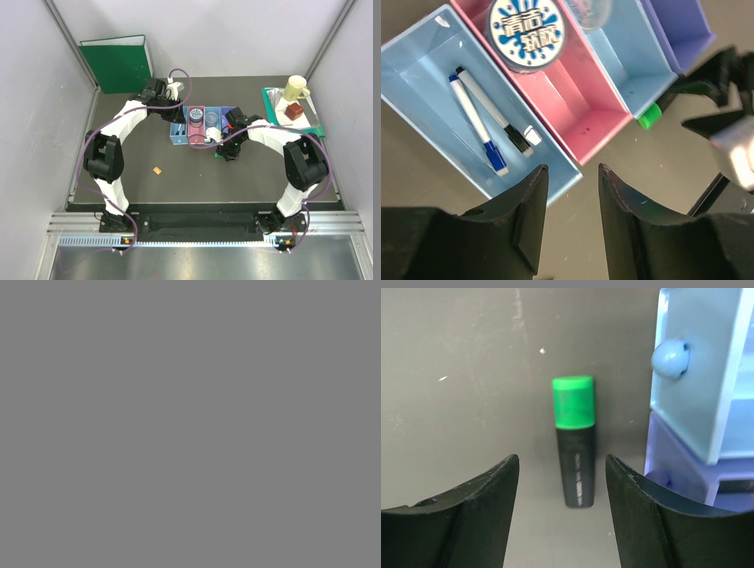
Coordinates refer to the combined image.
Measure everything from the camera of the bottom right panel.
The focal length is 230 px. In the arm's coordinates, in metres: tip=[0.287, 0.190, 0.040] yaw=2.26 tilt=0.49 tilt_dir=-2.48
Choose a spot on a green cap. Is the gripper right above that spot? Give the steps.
Green cap: at (574, 403)
Going straight down, the gripper lands at: (561, 450)
Offset right in the picture ≈ 0.009 m
Offset up in the picture ≈ 0.035 m
Picture right, in the arm's axes = (cos(yaw), sin(yaw)) = (cos(2.26), sin(2.26)) = (-0.636, 0.772)
Picture up, in the arm's axes = (-sin(yaw), cos(yaw)) = (-0.772, -0.636)
Move = offset right * picture right + offset up * picture up = 0.009 * (-0.636, 0.772) + 0.035 * (-0.772, -0.636) = (-0.033, -0.015) m
New position = tip + move = (0.287, 0.190) + (-0.033, -0.015) = (0.254, 0.175) m
Distance to move = sqrt((-0.033)^2 + (-0.015)^2) = 0.036 m
Lined up (within 0.02 m)? 0.036 >= 0.02, so no
